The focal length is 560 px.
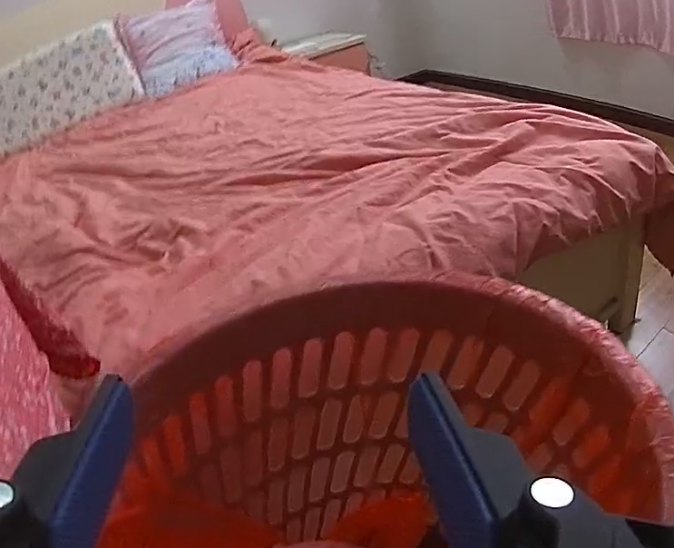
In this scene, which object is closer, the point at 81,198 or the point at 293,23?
the point at 81,198

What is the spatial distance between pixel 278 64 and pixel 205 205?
1.213 metres

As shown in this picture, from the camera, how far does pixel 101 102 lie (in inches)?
76.96

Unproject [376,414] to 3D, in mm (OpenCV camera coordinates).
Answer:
(27, 91, 357)

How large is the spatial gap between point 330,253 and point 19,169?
1400 mm

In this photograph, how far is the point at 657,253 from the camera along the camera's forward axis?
1.102 m

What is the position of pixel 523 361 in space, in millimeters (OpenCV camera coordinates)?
(100, 47, 284)

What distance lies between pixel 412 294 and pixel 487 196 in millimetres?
592

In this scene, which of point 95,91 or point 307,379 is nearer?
point 307,379

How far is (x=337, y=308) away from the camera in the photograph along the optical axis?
0.320 m

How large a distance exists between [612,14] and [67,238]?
222.1cm

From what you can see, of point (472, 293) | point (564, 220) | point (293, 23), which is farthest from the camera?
point (293, 23)

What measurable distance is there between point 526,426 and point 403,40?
312.9 centimetres

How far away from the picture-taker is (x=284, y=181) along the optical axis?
111.9 cm

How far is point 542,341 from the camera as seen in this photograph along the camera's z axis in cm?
26.8

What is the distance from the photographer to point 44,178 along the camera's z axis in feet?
4.939

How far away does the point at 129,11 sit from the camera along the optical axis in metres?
2.081

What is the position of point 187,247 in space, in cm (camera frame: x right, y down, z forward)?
(-25.6, -4.6, 93.5)

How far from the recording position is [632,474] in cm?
19.8

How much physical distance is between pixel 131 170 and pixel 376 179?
72.4 centimetres

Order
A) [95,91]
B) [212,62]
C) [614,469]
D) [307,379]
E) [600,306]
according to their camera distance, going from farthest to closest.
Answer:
[212,62], [95,91], [600,306], [307,379], [614,469]

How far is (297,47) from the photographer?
2356mm

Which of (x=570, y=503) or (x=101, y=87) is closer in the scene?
(x=570, y=503)
